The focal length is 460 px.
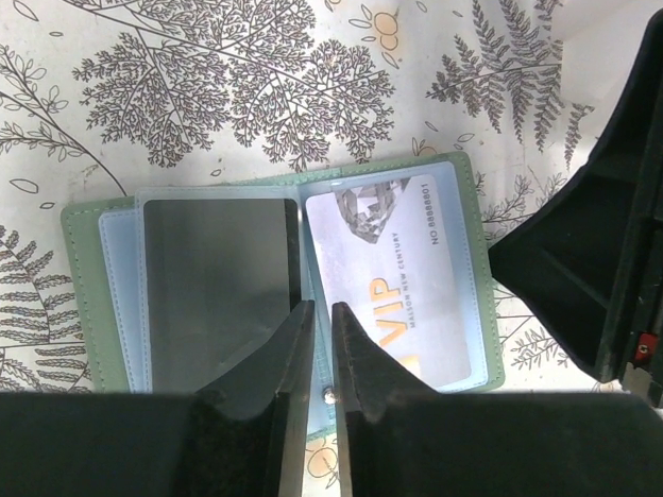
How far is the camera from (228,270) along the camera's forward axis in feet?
0.483

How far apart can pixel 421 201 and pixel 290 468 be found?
0.355 ft

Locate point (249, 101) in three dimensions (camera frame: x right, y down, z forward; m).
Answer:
(-0.032, -0.057, 0.176)

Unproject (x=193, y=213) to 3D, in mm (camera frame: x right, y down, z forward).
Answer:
(-44, -11, 146)

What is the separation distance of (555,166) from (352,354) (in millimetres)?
174

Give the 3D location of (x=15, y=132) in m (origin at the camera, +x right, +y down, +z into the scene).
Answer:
(-0.106, -0.039, 0.151)

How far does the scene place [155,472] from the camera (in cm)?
3.1

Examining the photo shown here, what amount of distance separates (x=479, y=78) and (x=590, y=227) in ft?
0.320

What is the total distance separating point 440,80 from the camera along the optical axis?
20.3 cm

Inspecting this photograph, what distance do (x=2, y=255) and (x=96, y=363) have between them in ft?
0.154

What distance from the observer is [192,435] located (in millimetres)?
38

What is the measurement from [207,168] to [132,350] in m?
0.071

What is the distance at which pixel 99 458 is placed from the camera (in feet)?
0.101

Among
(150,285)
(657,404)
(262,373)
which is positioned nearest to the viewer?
(262,373)

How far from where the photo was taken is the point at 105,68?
0.161 m

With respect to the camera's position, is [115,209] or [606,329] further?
[115,209]

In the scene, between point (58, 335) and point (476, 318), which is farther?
point (476, 318)

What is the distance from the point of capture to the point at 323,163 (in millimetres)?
185

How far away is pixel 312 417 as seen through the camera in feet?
0.588

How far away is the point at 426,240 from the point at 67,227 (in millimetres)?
126

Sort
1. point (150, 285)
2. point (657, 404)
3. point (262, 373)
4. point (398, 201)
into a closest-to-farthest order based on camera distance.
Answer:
1. point (262, 373)
2. point (657, 404)
3. point (150, 285)
4. point (398, 201)

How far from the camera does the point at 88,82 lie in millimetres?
159

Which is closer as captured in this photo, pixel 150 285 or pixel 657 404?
pixel 657 404
